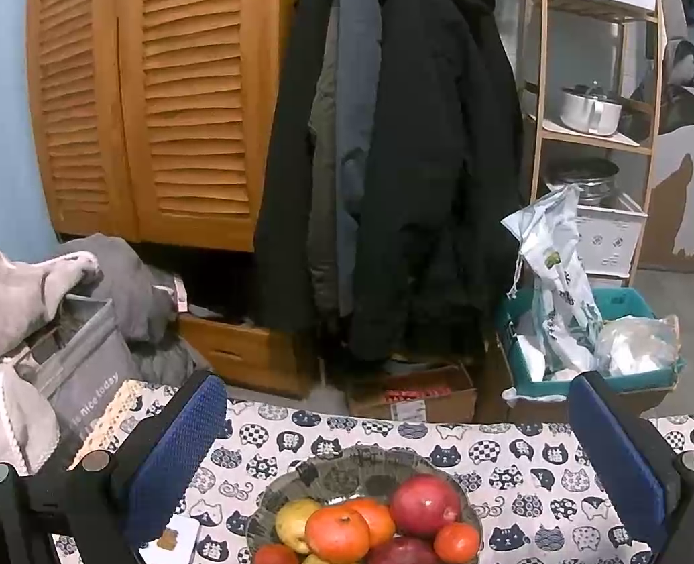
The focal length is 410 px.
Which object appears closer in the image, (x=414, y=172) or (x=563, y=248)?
(x=414, y=172)

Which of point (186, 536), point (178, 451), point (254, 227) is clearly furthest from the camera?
point (254, 227)

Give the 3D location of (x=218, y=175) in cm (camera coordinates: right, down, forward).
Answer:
(-26.2, -20.9, 78.1)

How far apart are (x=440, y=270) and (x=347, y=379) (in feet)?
1.272

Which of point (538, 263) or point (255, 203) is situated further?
point (255, 203)

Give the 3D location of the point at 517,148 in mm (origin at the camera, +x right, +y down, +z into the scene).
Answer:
(359, -283, 789)

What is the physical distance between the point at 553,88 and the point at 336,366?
95.5cm

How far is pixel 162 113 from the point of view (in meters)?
0.740

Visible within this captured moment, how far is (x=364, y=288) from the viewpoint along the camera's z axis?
0.689 metres

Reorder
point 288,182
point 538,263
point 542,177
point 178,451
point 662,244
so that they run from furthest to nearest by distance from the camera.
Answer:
point 662,244 → point 542,177 → point 288,182 → point 538,263 → point 178,451

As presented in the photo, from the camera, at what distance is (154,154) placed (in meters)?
0.792

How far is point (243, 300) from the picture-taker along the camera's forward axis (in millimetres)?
1067

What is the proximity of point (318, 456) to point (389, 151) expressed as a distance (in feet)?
1.475

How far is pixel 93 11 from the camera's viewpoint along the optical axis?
0.635 m

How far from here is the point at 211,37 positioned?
25.22 inches

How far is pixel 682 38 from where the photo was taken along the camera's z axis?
59.4cm

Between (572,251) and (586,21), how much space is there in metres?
0.684

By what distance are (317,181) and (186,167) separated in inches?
12.76

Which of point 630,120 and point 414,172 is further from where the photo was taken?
point 630,120

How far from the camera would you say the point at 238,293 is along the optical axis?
107.2cm

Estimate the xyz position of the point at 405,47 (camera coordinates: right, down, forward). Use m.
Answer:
(0.084, -0.364, 0.564)

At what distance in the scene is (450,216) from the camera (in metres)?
0.719

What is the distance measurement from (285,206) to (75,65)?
0.660 m
